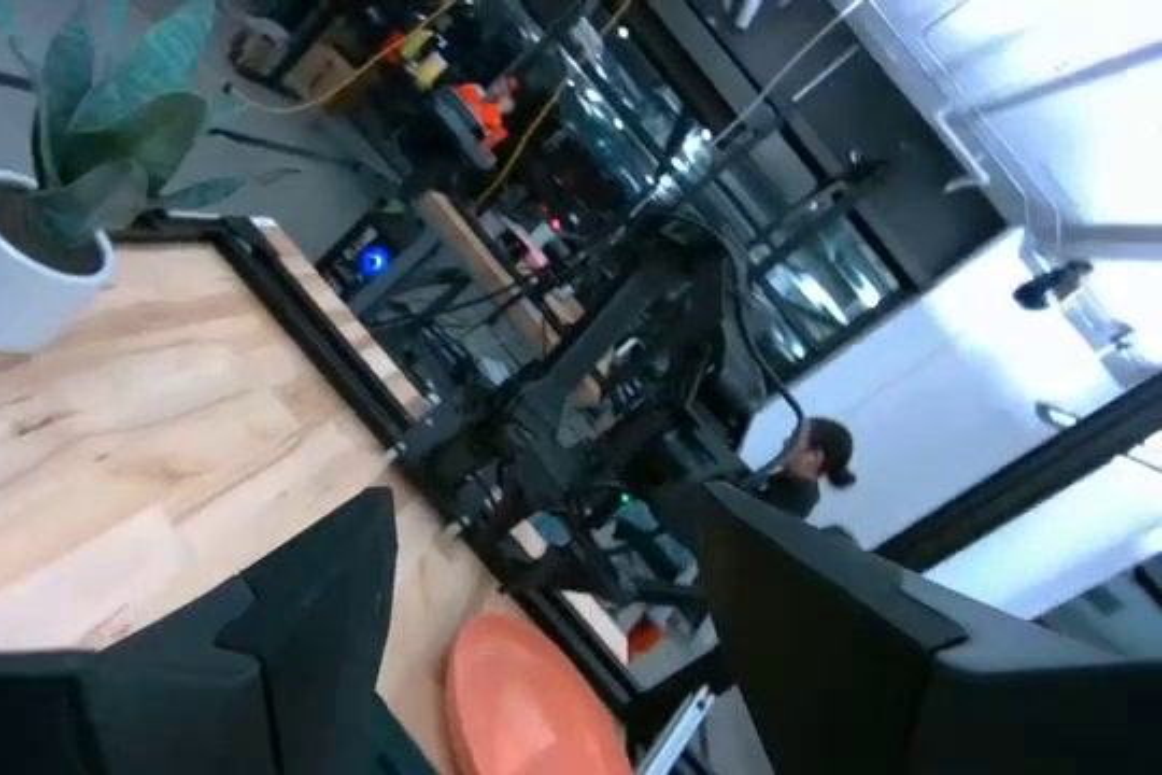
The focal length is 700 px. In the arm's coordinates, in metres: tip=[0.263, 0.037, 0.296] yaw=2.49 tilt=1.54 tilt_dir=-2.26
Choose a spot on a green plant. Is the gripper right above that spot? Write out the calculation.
Green plant: pixel (121, 117)
Where the gripper would land: below the image
Offset right in the image ≈ -0.176 m
Offset up in the image ≈ 0.306 m
Image right, in the arm's axes = (cos(yaw), sin(yaw)) = (cos(2.49), sin(2.49)) = (-0.795, 0.606)
Image up, in the arm's axes = (-sin(yaw), cos(yaw)) = (-0.606, -0.795)
Move = offset right × image right + offset up × image up = -0.176 × (-0.795, 0.606) + 0.306 × (-0.606, -0.795) = (-0.046, -0.350) m
Target = tip + move = (0.263, 0.037) + (-0.046, -0.350) = (0.217, -0.313) m
Distance to move = √((-0.046)² + (-0.350)²) = 0.353 m
Lined up (within 0.02 m)? 0.353 ≥ 0.02, so no
